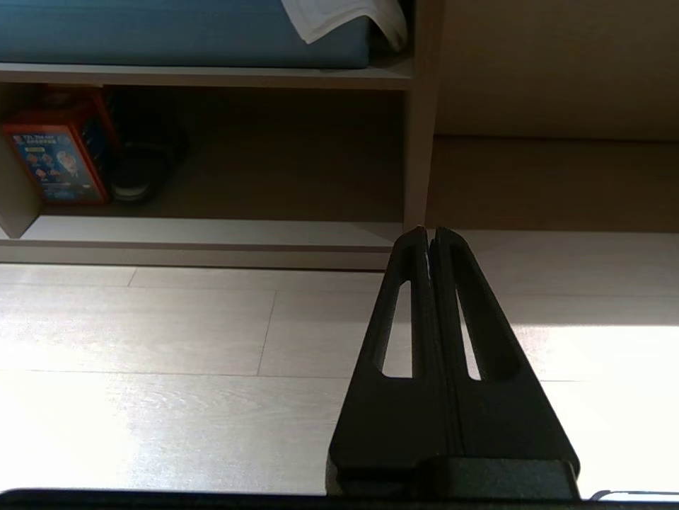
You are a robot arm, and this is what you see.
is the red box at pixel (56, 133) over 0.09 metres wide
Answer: Yes
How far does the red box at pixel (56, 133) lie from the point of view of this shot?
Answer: 86.9 centimetres
